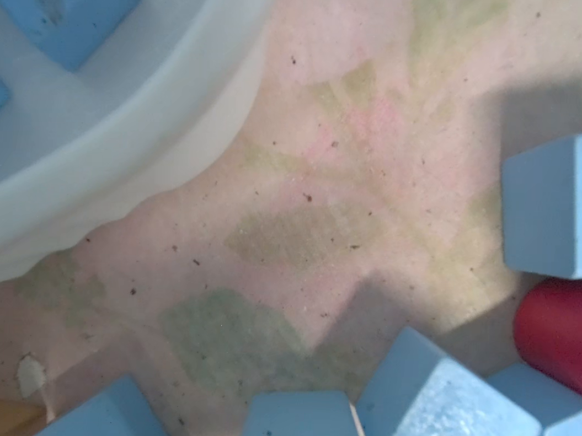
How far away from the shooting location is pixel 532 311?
9.9cm

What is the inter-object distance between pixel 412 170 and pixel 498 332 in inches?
2.04

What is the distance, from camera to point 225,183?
0.107m

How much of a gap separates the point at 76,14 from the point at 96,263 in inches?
2.30

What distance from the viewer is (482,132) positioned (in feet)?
0.348

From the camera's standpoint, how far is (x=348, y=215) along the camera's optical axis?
0.349 ft

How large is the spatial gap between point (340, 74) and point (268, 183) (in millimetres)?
34

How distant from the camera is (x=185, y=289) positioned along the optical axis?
0.351 feet

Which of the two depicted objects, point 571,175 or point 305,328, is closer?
point 571,175

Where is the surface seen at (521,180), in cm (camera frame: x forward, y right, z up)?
(9.6, 6.0, 0.8)

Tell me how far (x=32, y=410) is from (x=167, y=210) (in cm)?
6.9

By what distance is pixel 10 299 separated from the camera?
109mm

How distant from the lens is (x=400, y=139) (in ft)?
0.349

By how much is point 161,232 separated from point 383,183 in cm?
6.4

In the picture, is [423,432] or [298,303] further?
[298,303]

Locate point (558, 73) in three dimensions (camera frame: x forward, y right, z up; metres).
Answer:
(0.106, 0.074, 0.036)

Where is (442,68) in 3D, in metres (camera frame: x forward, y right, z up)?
(0.106, 0.041, 0.037)

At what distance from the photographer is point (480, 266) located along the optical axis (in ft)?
0.346

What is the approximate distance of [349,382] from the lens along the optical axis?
0.106 m

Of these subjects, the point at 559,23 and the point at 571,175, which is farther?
the point at 559,23
